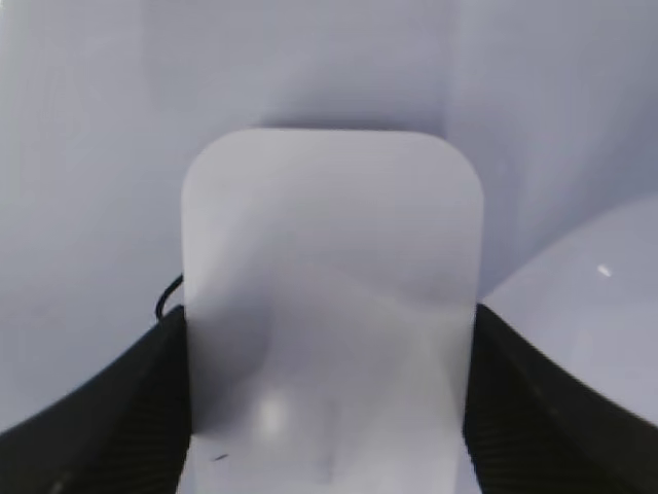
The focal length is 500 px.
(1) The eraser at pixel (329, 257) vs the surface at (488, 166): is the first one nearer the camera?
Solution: yes
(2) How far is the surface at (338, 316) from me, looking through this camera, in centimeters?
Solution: Estimated at 10 cm.
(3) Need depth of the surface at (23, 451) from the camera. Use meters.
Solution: The surface at (23, 451) sits about 0.07 m away.
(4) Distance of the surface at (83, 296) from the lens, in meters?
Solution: Around 0.14 m.
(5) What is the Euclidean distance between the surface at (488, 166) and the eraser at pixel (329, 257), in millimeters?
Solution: Around 50 mm.
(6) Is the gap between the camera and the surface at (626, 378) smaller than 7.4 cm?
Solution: no
